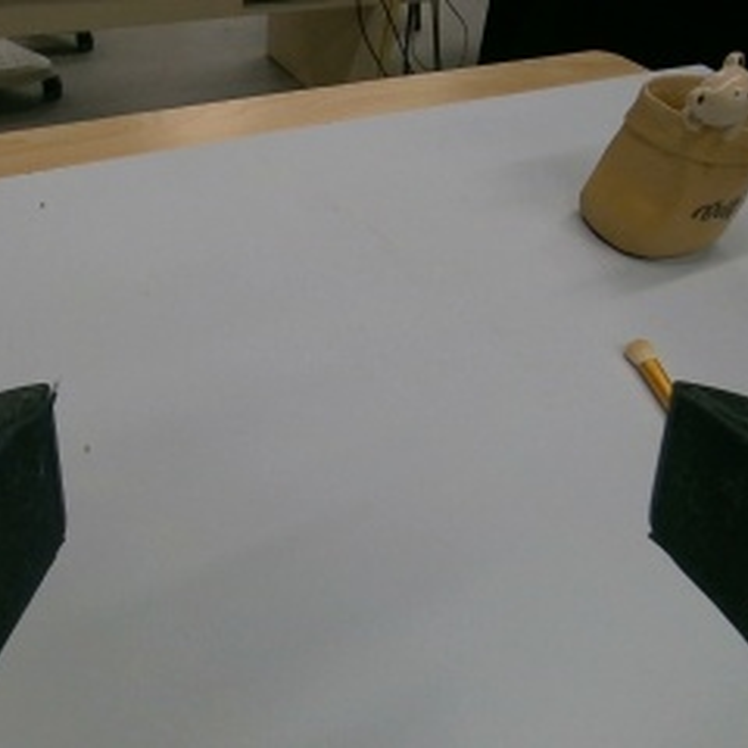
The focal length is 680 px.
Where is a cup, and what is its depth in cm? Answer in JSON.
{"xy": [677, 176], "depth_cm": 34.6}
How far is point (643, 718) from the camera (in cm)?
20.3
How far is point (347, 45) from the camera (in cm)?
175.6
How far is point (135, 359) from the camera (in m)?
0.293
